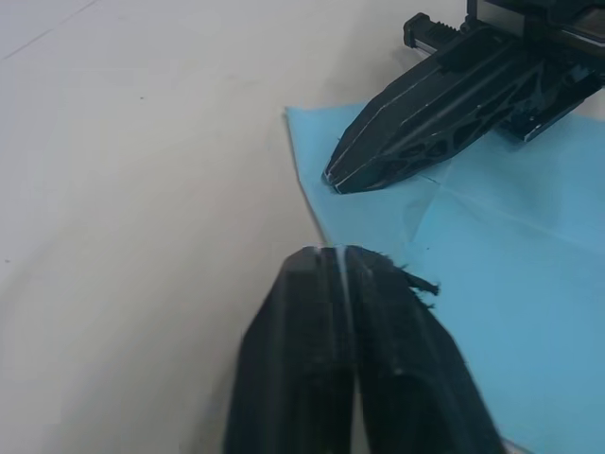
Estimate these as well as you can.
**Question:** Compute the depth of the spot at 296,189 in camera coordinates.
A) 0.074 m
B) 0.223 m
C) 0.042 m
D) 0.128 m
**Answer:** D) 0.128 m

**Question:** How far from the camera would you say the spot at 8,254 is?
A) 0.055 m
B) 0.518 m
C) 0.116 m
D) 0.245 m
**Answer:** C) 0.116 m

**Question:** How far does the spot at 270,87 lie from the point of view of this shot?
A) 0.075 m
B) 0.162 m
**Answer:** B) 0.162 m

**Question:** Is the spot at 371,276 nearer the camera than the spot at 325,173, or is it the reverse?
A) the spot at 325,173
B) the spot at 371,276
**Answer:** B) the spot at 371,276

